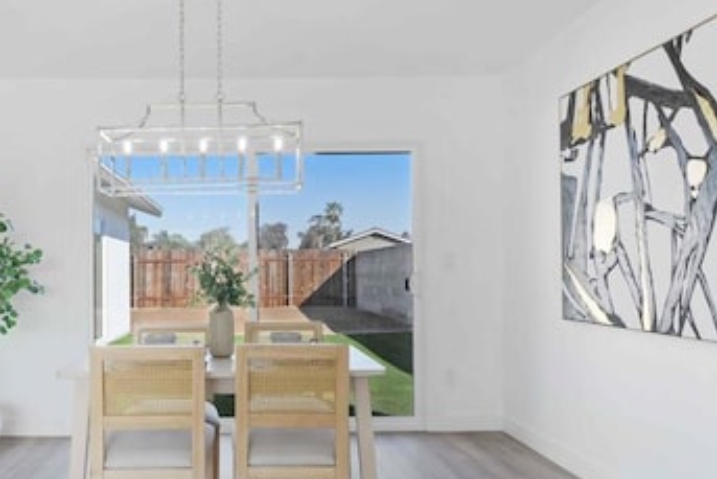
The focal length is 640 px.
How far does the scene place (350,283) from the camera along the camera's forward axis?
4.75 meters

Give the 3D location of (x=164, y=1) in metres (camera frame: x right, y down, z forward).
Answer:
(-1.00, -1.21, 3.23)

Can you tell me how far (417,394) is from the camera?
187 inches

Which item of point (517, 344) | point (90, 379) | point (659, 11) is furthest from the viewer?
point (517, 344)

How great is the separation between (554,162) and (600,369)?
1284 millimetres

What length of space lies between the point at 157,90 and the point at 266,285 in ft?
5.24

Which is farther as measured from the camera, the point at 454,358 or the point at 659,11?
the point at 454,358

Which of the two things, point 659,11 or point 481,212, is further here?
point 481,212

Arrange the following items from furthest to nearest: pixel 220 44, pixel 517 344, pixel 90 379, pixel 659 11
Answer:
1. pixel 517 344
2. pixel 220 44
3. pixel 659 11
4. pixel 90 379

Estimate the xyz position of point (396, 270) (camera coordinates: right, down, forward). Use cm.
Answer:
(25, 24, 481)

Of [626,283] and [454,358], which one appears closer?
[626,283]

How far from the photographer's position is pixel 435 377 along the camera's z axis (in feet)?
15.6

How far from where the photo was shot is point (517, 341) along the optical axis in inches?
182

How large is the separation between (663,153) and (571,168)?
2.72ft

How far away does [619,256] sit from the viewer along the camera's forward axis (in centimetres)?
340

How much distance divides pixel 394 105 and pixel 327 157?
606mm

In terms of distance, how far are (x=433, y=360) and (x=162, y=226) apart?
2.20 metres

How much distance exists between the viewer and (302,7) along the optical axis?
3.44 m

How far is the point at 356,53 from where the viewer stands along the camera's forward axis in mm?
4219

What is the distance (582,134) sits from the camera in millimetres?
3806

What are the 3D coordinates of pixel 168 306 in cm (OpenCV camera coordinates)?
(-140, 49, 453)

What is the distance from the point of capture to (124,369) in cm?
229

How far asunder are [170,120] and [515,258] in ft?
8.57
